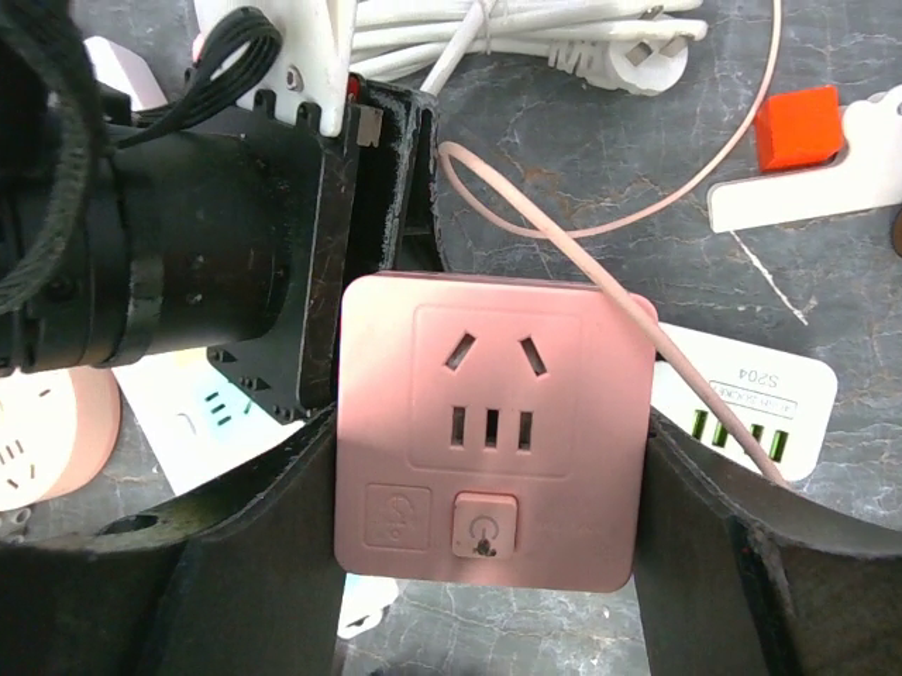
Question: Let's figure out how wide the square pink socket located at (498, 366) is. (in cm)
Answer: Roughly 5.8cm.

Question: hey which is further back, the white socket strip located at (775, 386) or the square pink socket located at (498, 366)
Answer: The white socket strip is the farther one.

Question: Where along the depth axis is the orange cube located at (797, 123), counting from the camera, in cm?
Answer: About 23.8cm from the camera.

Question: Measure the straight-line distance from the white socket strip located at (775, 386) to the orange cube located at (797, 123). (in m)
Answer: Approximately 0.104m.

